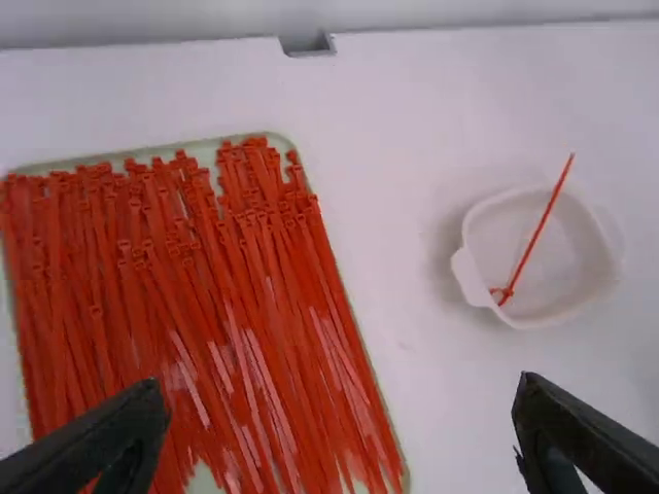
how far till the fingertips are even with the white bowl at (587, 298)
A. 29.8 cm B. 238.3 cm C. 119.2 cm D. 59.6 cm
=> A
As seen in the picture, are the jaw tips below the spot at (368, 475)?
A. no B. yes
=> A
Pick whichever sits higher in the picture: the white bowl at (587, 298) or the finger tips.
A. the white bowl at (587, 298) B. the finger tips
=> A
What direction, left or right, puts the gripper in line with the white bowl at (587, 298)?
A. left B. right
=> B
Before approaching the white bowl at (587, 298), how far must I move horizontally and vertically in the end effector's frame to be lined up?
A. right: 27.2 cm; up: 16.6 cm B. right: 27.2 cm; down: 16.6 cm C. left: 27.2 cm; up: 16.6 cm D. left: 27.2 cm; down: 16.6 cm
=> B
